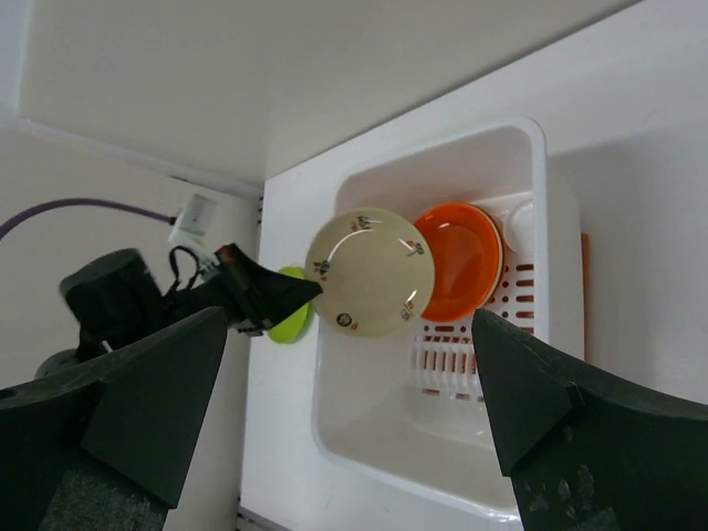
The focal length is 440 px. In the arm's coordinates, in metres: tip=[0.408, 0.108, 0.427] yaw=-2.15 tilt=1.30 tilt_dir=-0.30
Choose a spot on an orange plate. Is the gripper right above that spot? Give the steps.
Orange plate: pixel (459, 260)
Where the gripper would land: (655, 373)
Offset right in the picture ≈ -0.175 m
Offset up in the picture ≈ 0.143 m
Picture right, in the arm's axes = (cos(yaw), sin(yaw)) = (cos(-2.15), sin(-2.15)) = (-0.547, -0.837)
Picture up, in the arm's axes = (-sin(yaw), cos(yaw)) = (0.837, -0.547)
Move = offset right × picture right + offset up × picture up = -0.175 × (-0.547, -0.837) + 0.143 × (0.837, -0.547) = (0.215, 0.068) m
New position = tip + move = (0.408, 0.108) + (0.215, 0.068) = (0.623, 0.176) m
Length of the move = √(0.215² + 0.068²) = 0.225 m
Lined up (within 0.02 m)? 0.225 ≥ 0.02, so no
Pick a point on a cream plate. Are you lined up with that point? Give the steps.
Cream plate: pixel (371, 273)
Where the gripper would land: (655, 373)
Offset right in the picture ≈ -0.237 m
Offset up in the picture ≈ 0.119 m
Picture right, in the arm's axes = (cos(yaw), sin(yaw)) = (cos(-2.15), sin(-2.15)) = (-0.547, -0.837)
Picture up, in the arm's axes = (-sin(yaw), cos(yaw)) = (0.837, -0.547)
Move = offset right × picture right + offset up × picture up = -0.237 × (-0.547, -0.837) + 0.119 × (0.837, -0.547) = (0.229, 0.133) m
New position = tip + move = (0.408, 0.108) + (0.229, 0.133) = (0.637, 0.241) m
Length of the move = √(0.229² + 0.133²) = 0.265 m
Lined up (within 0.02 m)? 0.265 ≥ 0.02, so no
